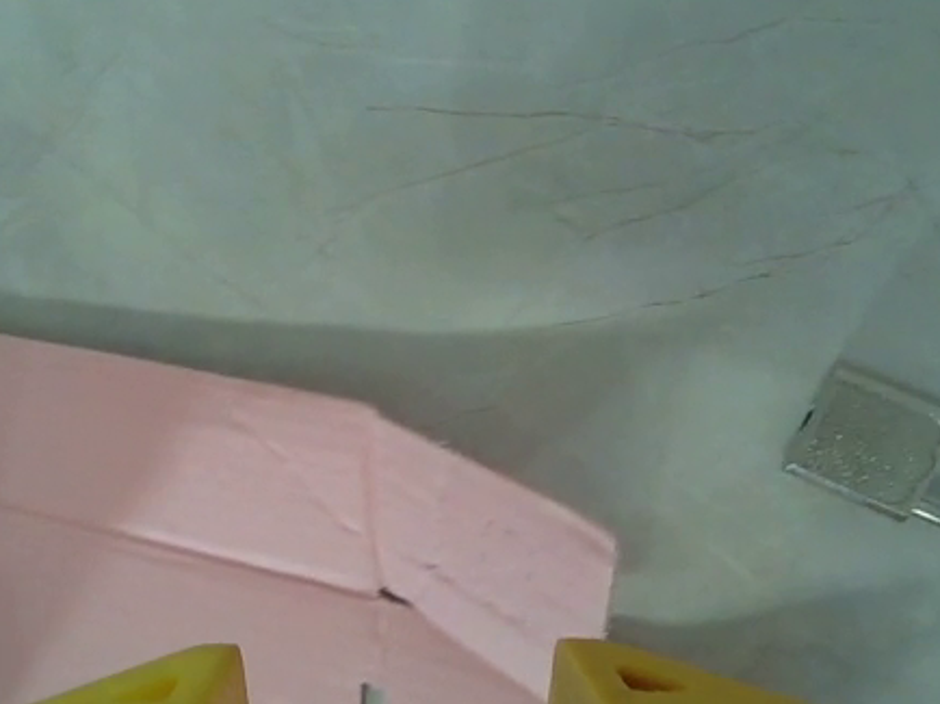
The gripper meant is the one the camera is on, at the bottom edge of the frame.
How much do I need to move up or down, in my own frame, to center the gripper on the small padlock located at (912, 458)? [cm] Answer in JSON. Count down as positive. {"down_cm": -0.6}
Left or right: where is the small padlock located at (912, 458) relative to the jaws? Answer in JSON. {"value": "right"}
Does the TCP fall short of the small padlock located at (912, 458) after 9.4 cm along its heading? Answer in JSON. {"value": false}
